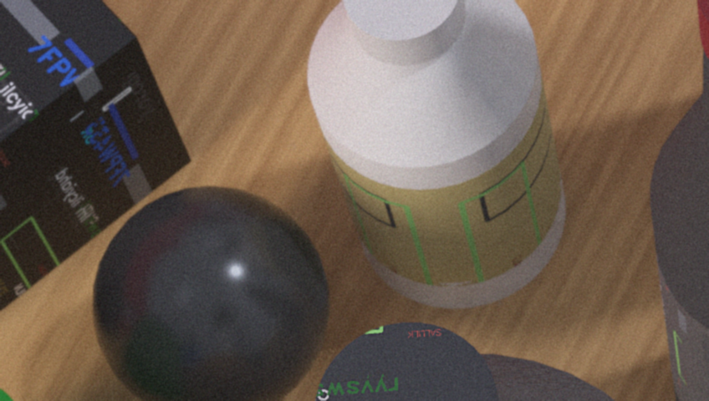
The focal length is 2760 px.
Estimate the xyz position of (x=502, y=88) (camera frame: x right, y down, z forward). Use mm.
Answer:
(39, -29, 720)

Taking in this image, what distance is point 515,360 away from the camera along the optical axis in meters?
0.53

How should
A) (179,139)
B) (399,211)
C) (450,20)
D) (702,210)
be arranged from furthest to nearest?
(179,139) > (399,211) > (450,20) > (702,210)

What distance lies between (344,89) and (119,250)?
3.26 inches

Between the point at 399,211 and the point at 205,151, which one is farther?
the point at 205,151

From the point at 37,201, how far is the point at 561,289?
0.15m

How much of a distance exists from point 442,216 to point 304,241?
4.2cm

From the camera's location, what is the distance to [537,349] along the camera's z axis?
2.590 ft

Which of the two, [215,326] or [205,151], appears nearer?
[215,326]

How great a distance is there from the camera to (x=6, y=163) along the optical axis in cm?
76.9

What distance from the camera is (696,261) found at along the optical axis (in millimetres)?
636

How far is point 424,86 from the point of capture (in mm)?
711

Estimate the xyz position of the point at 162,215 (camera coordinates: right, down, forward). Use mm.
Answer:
(-53, 4, 756)

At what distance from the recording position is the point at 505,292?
0.80 metres

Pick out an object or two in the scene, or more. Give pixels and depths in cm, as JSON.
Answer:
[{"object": "ball", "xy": [211, 299], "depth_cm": 74.1}]

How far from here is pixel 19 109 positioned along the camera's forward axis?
76.3 centimetres

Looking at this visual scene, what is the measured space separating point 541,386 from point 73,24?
30.2cm

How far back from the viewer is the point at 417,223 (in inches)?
29.59
